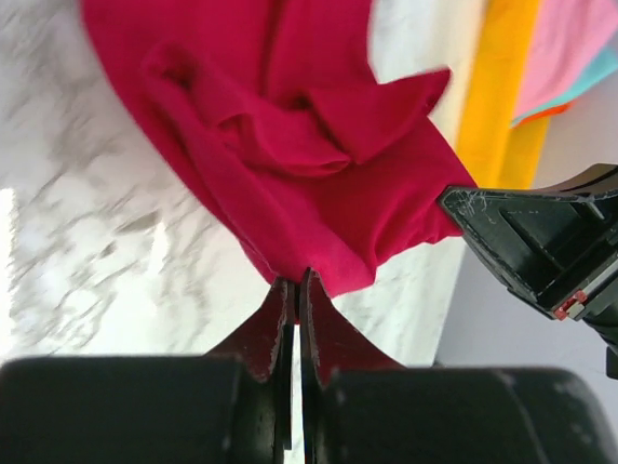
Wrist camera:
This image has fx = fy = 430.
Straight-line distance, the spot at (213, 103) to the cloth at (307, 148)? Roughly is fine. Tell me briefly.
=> The distance separating the spot at (213, 103) and the cloth at (307, 148) is roughly 0.06m.
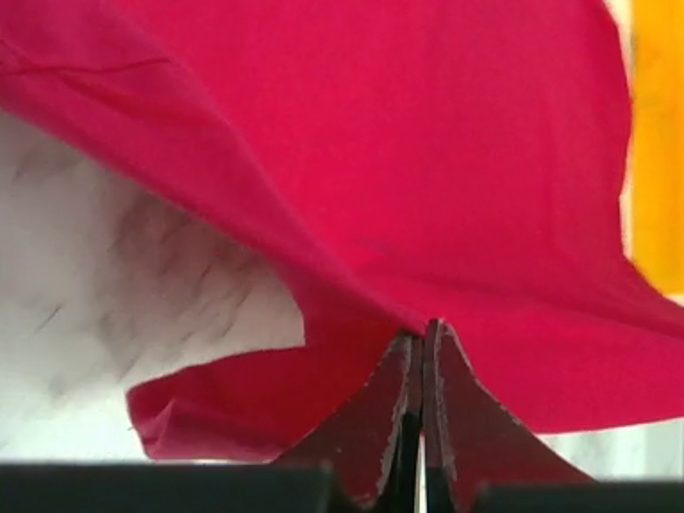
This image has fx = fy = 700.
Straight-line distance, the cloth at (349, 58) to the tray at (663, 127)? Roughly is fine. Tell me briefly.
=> The distance separating the cloth at (349, 58) and the tray at (663, 127) is roughly 0.41m.
